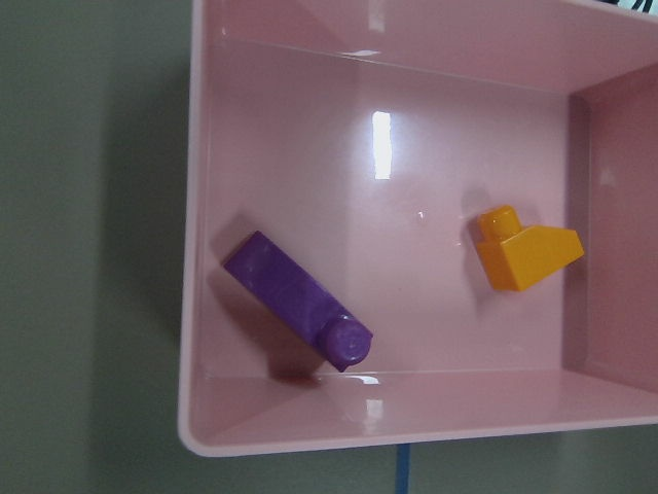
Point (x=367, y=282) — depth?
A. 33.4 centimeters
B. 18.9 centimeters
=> A
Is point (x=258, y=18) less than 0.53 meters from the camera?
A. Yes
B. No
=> A
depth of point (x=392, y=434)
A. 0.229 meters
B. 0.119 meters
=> A
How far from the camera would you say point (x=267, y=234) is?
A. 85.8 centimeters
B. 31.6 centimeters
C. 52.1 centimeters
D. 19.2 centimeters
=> B
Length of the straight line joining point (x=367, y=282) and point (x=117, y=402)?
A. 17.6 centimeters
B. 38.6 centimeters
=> A
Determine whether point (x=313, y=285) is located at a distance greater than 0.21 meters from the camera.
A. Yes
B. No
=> A
